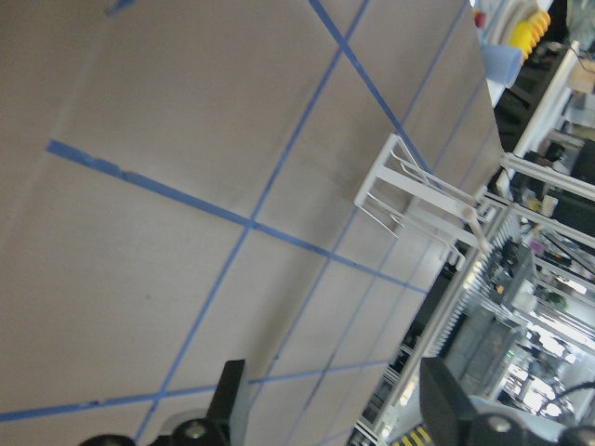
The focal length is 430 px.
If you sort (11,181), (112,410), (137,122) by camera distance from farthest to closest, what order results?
1. (112,410)
2. (137,122)
3. (11,181)

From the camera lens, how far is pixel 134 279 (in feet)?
1.399

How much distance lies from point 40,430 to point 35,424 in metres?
0.012

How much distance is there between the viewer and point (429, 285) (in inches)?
52.04

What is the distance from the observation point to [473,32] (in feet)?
2.503

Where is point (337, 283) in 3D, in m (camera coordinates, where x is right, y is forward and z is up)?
(0.071, 0.809, -0.111)

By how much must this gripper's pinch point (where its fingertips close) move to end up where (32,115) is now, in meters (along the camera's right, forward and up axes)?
(-0.195, 0.132, 0.132)

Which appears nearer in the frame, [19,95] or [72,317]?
[19,95]

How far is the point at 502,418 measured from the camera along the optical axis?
109mm

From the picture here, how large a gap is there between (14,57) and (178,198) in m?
0.183

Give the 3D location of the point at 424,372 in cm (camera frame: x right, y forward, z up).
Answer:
(4.2, 14.5, -5.0)

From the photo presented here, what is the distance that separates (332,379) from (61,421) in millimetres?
698

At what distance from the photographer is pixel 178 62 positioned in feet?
1.171

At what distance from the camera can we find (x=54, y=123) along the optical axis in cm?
30.5

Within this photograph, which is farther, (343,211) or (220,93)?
(343,211)

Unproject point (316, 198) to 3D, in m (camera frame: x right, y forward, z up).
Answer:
(0.024, 0.616, 0.038)

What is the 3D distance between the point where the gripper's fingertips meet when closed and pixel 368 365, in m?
1.119

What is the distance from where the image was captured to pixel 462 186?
1130mm

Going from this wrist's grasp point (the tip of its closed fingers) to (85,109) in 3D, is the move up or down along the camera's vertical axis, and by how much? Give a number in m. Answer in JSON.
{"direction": "up", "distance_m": 0.143}

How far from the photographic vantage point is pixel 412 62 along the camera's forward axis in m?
0.645

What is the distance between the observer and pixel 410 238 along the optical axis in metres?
0.996

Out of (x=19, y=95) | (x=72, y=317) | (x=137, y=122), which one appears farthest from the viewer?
(x=72, y=317)

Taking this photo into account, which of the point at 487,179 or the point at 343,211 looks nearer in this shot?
the point at 343,211

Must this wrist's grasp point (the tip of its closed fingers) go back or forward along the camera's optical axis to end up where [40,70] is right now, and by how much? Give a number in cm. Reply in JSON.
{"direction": "forward", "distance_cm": 12.4}

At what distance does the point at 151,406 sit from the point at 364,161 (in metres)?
0.456

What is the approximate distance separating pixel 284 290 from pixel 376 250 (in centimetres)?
27.7

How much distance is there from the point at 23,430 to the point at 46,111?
30.6cm
